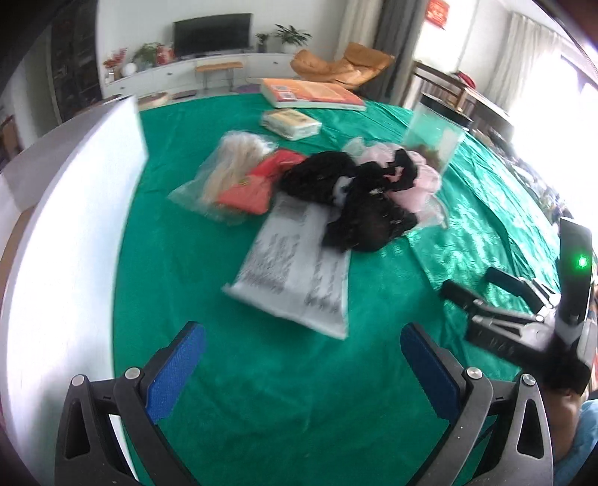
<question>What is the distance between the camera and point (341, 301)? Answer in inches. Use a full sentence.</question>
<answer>The camera sees point (341, 301) at a depth of 6.0 in.</answer>
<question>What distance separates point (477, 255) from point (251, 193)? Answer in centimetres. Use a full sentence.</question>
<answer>The real-world distance between point (477, 255) and point (251, 193) is approximately 26.4 cm.</answer>
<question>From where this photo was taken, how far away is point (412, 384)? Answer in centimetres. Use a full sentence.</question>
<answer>Point (412, 384) appears at a camera distance of 13.7 cm.</answer>
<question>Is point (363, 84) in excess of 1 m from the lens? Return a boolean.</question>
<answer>true</answer>
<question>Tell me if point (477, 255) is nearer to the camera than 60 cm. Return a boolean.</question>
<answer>true</answer>
